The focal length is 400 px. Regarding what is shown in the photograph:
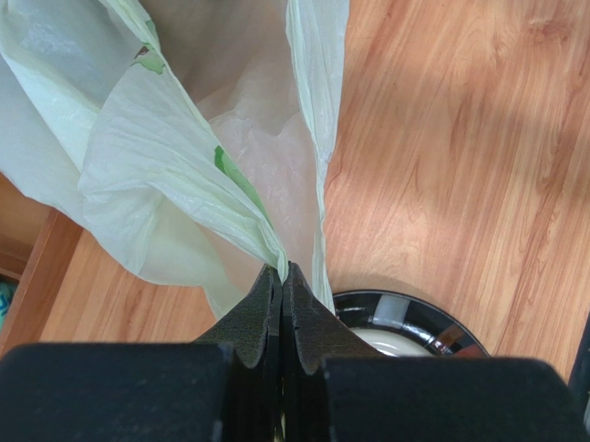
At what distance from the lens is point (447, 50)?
35.7 centimetres

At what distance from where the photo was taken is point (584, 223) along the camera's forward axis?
356 mm

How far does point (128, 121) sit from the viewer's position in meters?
0.150

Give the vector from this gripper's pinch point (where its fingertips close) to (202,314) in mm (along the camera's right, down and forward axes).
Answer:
(-71, 56, 173)

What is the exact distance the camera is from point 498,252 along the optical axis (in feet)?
1.140

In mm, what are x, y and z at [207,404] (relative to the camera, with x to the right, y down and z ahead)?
(-7, 14, 31)

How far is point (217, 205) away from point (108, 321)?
23.0 cm

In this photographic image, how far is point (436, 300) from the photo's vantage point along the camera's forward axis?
0.339 meters

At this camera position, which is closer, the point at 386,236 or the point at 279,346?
the point at 279,346

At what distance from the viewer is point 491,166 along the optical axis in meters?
0.353

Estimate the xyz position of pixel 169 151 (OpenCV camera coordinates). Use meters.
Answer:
(-0.046, -0.026, 0.147)

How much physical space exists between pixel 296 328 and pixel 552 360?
355 millimetres

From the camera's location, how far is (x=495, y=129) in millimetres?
355

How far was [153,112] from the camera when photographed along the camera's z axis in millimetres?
148

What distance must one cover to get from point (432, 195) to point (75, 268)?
30.4cm

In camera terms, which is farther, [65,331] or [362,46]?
[362,46]

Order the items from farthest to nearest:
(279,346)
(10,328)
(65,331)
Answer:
(65,331), (10,328), (279,346)

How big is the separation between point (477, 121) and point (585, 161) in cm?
10.5

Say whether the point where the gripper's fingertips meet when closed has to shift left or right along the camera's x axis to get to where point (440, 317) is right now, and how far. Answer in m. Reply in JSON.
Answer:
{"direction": "right", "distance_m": 0.117}

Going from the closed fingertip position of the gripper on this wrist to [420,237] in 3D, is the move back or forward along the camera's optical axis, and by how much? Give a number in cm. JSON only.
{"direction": "forward", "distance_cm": 19.3}

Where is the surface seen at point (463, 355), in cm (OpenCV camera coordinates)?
(13.0, 10.4, 30.8)

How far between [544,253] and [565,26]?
210 mm

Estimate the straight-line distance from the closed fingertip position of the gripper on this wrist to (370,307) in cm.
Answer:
17.9

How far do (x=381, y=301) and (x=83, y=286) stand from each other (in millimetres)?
238

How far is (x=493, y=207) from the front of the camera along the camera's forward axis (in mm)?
350

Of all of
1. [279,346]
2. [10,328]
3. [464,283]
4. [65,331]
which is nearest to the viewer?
[279,346]
